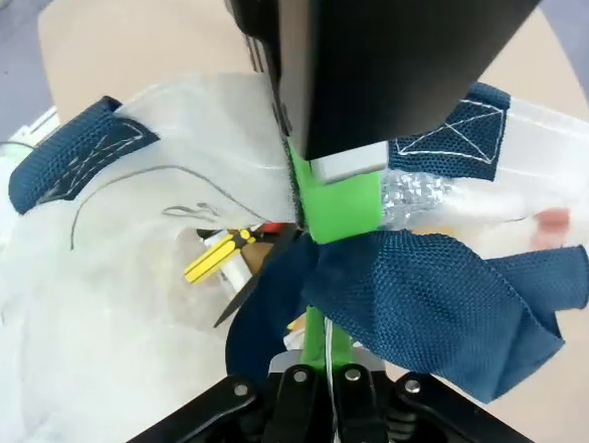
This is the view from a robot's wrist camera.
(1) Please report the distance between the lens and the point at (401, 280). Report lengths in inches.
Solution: About 4.1 in.
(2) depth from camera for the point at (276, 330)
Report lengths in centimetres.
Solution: About 15.7 cm from the camera.
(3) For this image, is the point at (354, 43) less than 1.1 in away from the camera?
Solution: No
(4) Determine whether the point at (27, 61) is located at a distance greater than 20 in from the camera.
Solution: Yes
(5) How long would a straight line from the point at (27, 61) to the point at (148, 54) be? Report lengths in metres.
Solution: Close to 1.321 m.
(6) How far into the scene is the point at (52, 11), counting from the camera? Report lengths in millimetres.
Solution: That's 399 mm.
